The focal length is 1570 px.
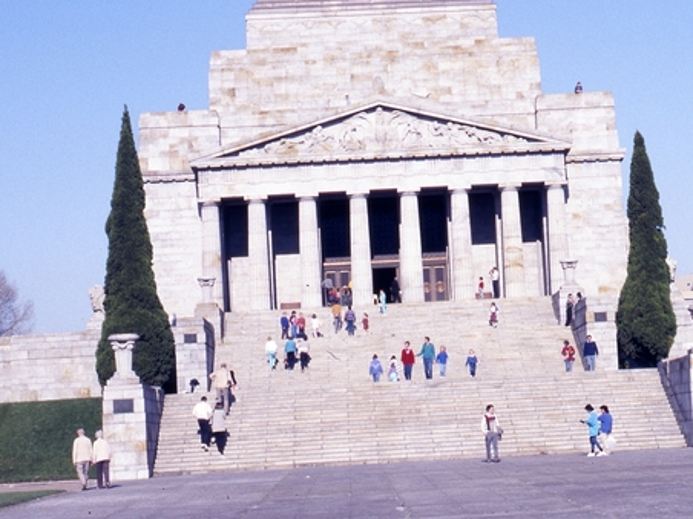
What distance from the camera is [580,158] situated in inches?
2629

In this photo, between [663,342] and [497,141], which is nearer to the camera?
[663,342]

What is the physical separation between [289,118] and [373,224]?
19.8ft

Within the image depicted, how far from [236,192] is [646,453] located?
3071 centimetres

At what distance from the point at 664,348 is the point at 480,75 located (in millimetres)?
23334

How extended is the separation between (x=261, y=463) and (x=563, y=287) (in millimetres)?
19814

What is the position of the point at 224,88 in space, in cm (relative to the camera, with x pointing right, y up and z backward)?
(-535, 755, -6946)

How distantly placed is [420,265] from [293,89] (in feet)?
35.9

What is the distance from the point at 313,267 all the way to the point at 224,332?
8843 mm

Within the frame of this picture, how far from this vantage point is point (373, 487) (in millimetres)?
28731

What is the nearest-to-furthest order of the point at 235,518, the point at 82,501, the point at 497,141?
the point at 235,518 < the point at 82,501 < the point at 497,141

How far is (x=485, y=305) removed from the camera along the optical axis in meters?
58.0

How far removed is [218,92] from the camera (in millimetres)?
69363

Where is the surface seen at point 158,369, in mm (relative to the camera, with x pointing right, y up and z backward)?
(-5793, -3406, -49400)

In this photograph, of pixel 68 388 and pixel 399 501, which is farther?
pixel 68 388

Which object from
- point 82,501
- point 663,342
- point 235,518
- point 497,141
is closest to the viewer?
point 235,518

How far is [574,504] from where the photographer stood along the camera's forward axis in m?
22.3

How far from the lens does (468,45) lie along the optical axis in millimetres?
69855

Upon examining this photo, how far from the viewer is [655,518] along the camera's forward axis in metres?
19.5

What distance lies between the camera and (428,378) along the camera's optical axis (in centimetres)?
4711

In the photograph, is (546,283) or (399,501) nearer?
(399,501)

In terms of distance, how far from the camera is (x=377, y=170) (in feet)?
209

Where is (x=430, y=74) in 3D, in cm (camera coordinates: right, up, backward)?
(369, 822, -6941)
